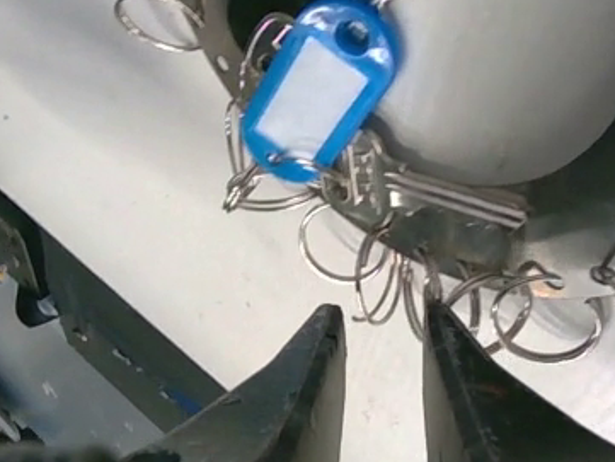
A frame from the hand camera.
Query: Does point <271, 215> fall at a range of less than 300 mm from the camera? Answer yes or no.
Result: yes
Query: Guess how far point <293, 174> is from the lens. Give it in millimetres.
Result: 165
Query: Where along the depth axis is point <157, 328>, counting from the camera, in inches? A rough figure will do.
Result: 13
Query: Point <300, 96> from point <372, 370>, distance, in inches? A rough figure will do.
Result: 4
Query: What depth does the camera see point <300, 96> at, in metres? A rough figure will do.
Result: 0.15
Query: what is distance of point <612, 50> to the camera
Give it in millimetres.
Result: 109
